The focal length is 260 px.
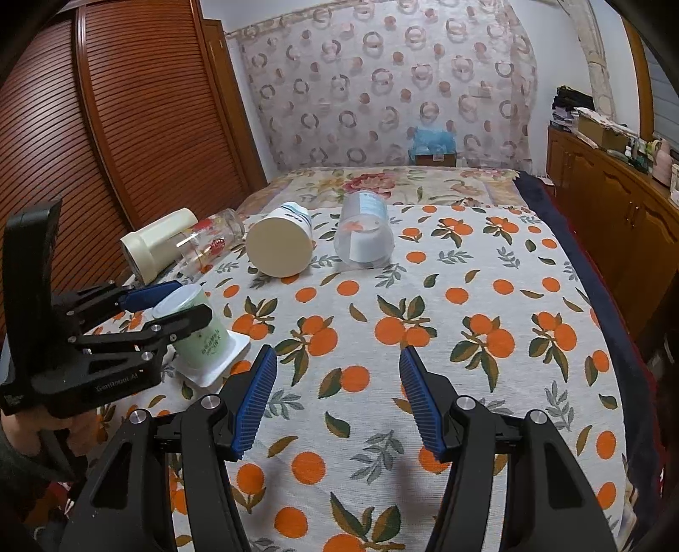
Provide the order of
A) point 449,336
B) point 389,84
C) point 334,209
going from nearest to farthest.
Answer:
point 449,336 < point 334,209 < point 389,84

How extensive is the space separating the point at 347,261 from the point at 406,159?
199.0 centimetres

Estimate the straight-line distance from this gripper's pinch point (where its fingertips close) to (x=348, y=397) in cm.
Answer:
5.3

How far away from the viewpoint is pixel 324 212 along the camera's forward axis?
39.1 centimetres

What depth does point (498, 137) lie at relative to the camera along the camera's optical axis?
1467mm

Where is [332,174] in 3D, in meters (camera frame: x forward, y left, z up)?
(1.362, 0.028, 0.622)

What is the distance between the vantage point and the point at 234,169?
1248 mm

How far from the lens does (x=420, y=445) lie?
13.0 cm

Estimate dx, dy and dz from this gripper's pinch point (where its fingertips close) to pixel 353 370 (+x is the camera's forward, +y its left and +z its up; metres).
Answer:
(0.053, -0.010, -0.024)

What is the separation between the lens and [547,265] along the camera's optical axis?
0.694ft

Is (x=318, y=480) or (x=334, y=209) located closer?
(x=318, y=480)

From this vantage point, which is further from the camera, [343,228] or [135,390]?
[343,228]

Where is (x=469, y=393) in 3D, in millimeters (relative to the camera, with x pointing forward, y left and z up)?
(147, -87, -71)

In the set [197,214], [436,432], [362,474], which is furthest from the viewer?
[197,214]

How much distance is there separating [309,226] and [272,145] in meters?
2.27

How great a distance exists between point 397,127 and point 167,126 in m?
1.64

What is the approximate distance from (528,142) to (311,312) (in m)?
2.22

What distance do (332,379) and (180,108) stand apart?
4.264 feet

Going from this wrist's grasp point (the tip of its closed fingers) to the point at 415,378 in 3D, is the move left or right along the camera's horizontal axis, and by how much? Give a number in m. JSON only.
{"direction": "right", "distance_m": 0.029}

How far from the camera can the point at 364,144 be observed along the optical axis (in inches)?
75.28

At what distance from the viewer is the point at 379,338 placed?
198 millimetres

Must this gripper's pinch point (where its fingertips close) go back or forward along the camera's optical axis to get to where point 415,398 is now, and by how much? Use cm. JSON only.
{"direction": "back", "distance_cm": 3.7}

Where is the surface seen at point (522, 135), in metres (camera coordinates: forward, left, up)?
(1.366, -1.409, 1.154)

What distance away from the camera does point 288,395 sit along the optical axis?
6.85 inches

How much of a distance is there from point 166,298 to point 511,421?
0.23 metres

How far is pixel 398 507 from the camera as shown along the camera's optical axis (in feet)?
0.34

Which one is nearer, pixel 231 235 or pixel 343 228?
pixel 343 228
